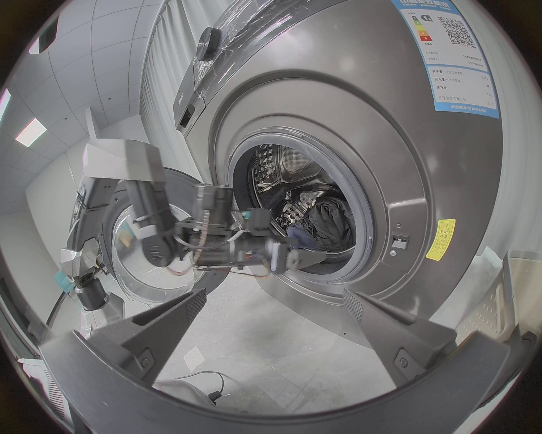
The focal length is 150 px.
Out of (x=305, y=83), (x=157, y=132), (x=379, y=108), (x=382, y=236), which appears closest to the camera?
(x=379, y=108)

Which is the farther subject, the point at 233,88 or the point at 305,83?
the point at 233,88

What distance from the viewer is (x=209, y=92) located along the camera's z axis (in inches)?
7.80

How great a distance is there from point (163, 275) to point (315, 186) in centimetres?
61.7

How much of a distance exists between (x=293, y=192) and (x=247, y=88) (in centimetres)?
49.3

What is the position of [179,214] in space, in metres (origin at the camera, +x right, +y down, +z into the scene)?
(-0.242, -0.005, 0.348)

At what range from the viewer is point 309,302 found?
38.6cm

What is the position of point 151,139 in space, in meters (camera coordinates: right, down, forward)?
(-2.887, -1.837, 2.648)

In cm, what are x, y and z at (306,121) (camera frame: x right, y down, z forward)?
(3.9, -10.8, 14.8)

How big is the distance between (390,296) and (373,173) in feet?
0.654

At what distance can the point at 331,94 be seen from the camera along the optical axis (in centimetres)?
10.9

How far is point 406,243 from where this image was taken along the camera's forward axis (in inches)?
5.22

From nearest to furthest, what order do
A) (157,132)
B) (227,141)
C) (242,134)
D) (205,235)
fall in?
(205,235) < (242,134) < (227,141) < (157,132)

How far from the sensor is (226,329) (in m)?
0.541

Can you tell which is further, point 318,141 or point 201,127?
point 201,127

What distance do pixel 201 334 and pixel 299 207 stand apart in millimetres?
756

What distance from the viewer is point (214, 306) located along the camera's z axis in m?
0.674

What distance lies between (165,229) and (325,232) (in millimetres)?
388

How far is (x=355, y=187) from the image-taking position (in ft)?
0.488

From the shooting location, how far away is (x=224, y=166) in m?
0.319

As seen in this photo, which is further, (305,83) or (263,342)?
(263,342)

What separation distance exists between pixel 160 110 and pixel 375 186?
2.735 metres

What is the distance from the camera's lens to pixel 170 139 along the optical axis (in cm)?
174.6
